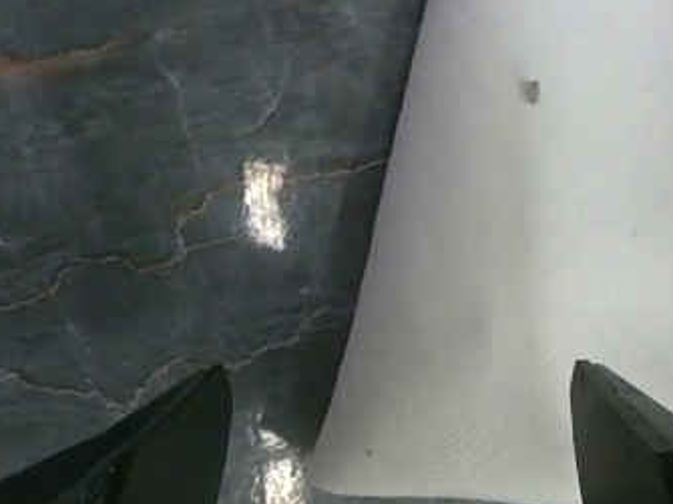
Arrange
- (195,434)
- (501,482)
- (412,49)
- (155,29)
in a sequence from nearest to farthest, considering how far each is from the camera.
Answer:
1. (195,434)
2. (155,29)
3. (412,49)
4. (501,482)

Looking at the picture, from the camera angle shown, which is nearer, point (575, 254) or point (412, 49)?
point (412, 49)

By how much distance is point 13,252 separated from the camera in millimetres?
152

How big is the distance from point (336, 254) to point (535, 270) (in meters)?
0.053

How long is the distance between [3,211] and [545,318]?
0.126m

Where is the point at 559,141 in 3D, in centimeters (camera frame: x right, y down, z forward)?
(5.6, -2.8, 19.4)

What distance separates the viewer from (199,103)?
16.0 centimetres

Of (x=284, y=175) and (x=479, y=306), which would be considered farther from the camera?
(x=479, y=306)

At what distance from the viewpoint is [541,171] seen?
0.633ft

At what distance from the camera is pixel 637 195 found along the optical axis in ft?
0.671

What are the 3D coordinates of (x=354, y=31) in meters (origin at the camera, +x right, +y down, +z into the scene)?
(0.004, -0.047, 0.170)

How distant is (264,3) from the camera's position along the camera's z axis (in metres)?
0.162

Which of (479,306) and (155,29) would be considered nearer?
(155,29)

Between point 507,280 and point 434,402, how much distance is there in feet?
0.115

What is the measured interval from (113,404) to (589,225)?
0.122 meters

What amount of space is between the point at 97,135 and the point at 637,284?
140mm

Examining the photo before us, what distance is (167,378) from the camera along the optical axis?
0.544 feet

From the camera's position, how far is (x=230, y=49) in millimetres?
161

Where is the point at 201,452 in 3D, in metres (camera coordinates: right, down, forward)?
(-0.022, 0.033, 0.132)

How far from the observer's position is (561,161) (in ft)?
0.640

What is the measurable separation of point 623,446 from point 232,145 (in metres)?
0.097

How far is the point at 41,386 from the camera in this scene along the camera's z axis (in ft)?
0.514

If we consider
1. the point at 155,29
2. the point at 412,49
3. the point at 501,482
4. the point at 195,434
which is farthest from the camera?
the point at 501,482
